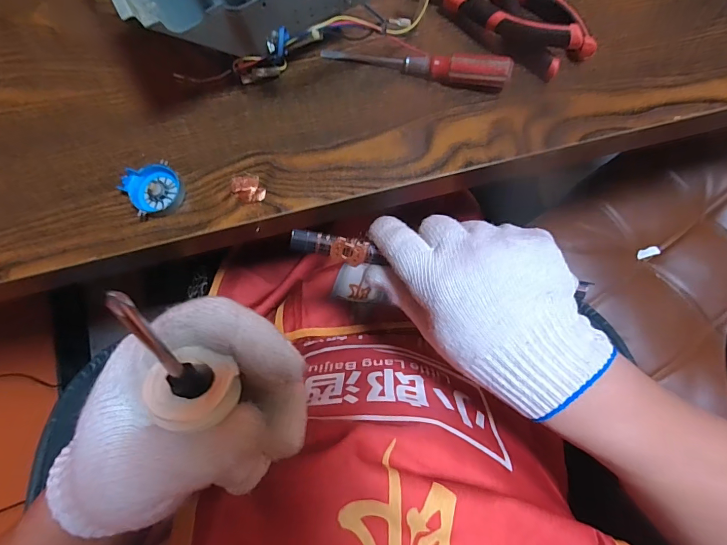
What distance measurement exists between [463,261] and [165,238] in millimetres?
231

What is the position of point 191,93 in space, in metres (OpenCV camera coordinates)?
(-0.144, -0.150, 0.338)

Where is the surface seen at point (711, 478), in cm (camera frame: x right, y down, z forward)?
(19.6, 11.6, 22.7)

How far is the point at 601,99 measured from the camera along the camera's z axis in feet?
1.084

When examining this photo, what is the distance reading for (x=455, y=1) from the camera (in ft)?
1.085

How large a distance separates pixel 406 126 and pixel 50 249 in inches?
11.67

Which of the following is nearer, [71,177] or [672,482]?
[672,482]

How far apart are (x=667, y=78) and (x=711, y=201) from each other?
1.346 feet

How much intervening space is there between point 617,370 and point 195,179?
33.6 centimetres

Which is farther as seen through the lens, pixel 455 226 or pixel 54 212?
pixel 54 212

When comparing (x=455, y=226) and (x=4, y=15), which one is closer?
(x=455, y=226)

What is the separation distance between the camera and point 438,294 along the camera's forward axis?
9.32 inches

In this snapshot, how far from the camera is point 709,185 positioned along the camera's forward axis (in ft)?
2.017

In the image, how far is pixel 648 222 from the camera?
61.8 centimetres

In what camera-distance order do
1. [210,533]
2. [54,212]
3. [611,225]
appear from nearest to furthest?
[210,533] < [54,212] < [611,225]

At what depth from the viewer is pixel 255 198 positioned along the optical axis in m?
0.319

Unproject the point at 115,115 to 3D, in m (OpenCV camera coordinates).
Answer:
(-0.206, -0.131, 0.335)

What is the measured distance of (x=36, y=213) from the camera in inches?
12.64

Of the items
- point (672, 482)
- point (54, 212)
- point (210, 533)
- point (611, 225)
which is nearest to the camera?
point (210, 533)

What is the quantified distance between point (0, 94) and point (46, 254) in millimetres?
152

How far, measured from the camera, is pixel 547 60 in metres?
0.320

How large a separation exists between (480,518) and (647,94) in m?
0.343

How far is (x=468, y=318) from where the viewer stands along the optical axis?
0.235m
